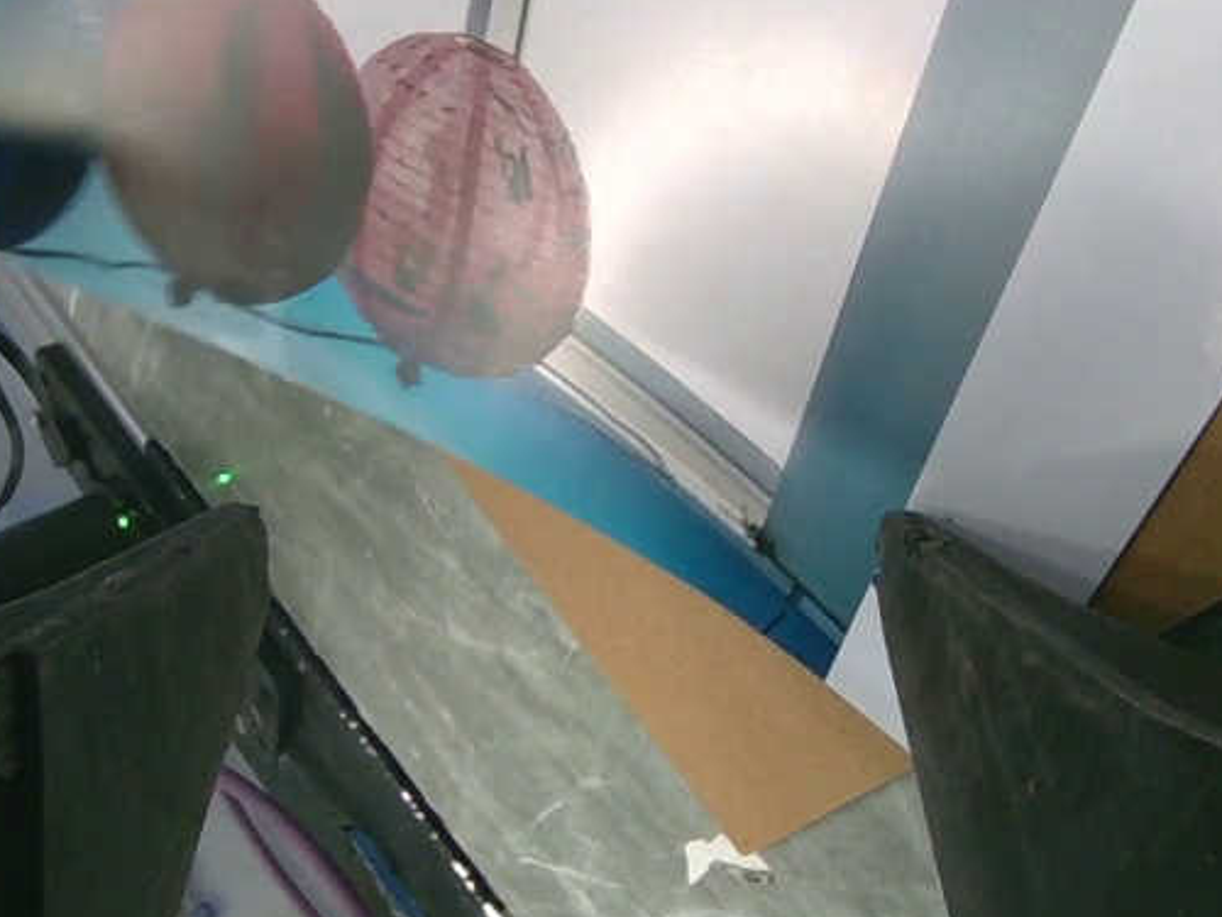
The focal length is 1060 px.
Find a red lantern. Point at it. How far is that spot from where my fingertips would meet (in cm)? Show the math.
Where the fingertips would meet: at (569, 530), depth ≈ 14.9 cm
Red lantern: at (465, 272), depth ≈ 18.0 cm
Ahead = object depth − fingertip depth = 18.0 − 14.9 = 3.1 cm
Right of the fingertips ≈ -1.9 cm
Down from the fingertips ≈ -4.0 cm
Total distance = √(ahead² + right² + down²) = √(3.1² + (-1.9)² + (-4.0)²) = 5.4 cm
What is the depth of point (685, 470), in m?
0.18
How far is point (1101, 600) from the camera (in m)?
0.14
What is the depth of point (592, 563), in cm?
21.2
